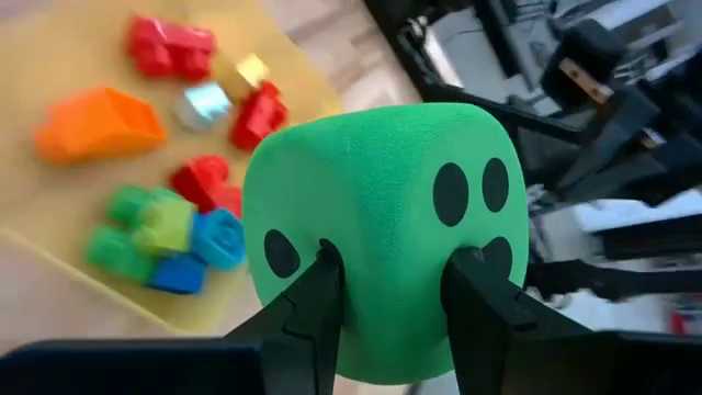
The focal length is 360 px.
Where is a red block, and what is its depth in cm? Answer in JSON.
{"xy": [261, 119], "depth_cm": 32.1}
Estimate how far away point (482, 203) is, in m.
0.104
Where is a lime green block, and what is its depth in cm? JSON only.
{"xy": [391, 180], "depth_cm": 8.5}
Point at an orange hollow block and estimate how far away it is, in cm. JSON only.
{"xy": [103, 125], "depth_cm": 21.4}
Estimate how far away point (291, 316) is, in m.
0.065
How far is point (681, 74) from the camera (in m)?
0.225
